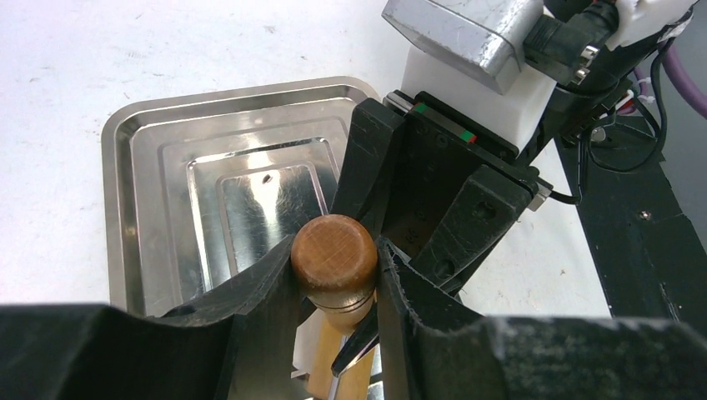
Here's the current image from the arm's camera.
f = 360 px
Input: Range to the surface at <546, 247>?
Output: 344 millimeters.
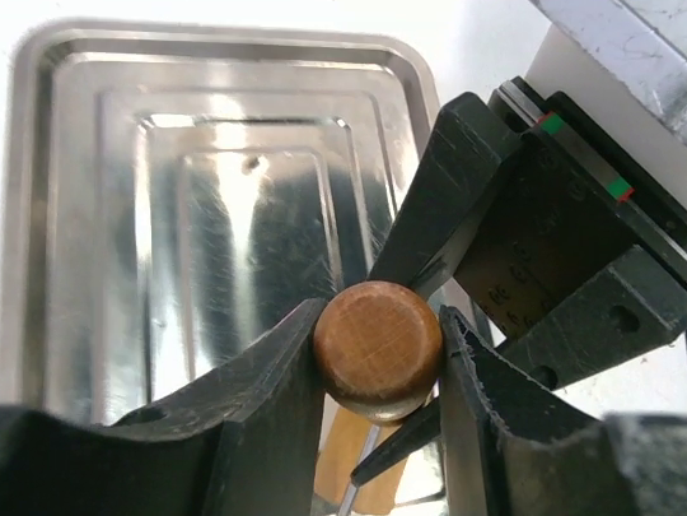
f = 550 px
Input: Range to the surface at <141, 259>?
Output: 315 millimeters.
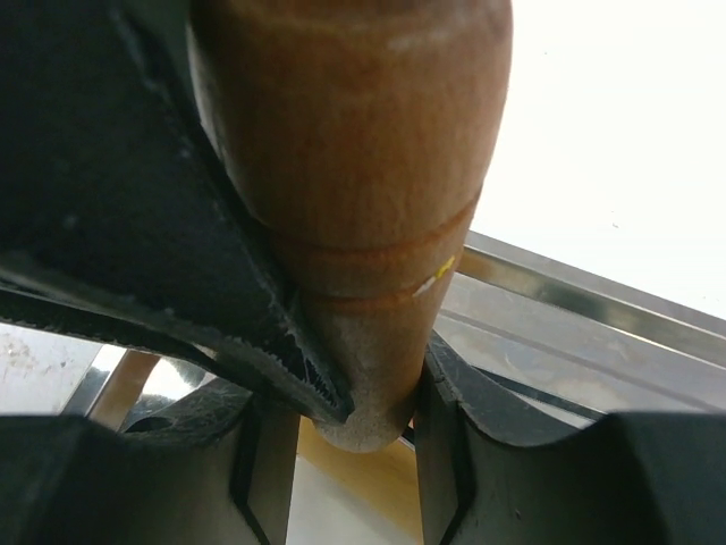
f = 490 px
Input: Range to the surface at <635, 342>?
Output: 237 millimeters.
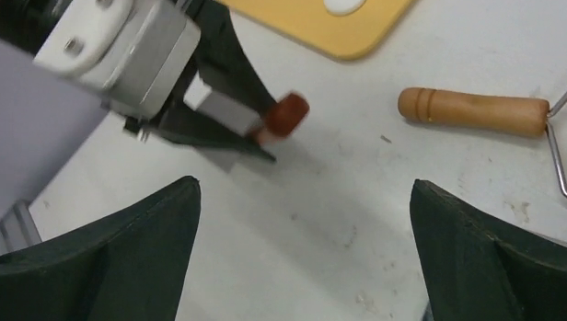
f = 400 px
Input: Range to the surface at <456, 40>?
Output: 364 millimeters.
